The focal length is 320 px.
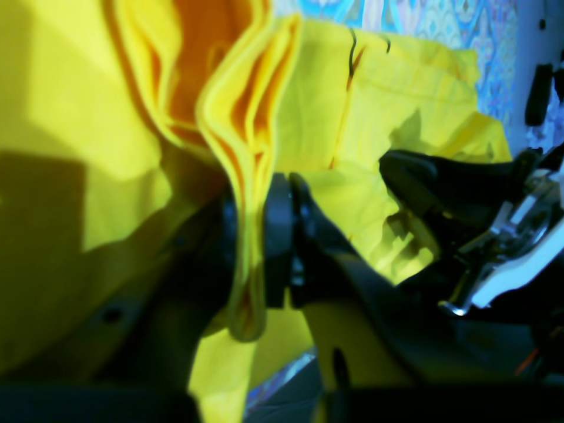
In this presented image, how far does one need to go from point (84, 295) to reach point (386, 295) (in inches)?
4.42

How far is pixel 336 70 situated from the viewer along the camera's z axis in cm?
20.8

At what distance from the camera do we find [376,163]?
0.236 meters

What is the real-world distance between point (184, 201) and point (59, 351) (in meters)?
0.092

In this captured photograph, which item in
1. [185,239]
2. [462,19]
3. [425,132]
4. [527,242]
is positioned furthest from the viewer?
[462,19]

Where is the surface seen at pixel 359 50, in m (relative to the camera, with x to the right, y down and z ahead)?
(0.051, -0.107, 0.215)

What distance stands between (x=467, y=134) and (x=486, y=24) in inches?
8.07

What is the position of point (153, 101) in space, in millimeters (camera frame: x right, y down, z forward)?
(-49, -42, 120)

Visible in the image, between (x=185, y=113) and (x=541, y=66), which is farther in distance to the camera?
(x=541, y=66)

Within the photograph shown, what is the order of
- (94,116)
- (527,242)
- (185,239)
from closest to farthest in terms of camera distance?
(185,239)
(94,116)
(527,242)

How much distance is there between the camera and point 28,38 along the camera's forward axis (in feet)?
0.323

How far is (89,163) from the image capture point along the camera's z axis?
11.5cm

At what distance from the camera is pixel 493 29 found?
44.1 centimetres

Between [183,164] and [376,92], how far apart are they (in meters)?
0.151

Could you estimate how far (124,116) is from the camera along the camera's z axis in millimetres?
120

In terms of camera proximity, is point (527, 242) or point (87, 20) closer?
point (87, 20)

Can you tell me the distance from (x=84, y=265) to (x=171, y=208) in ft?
0.132

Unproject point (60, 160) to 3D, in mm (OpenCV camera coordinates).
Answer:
(-79, -18, 109)

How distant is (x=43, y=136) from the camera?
0.106 metres

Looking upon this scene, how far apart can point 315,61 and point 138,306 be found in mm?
183

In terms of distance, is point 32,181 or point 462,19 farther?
point 462,19

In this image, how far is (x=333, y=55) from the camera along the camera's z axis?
0.674 ft

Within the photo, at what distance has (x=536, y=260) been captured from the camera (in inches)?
7.99
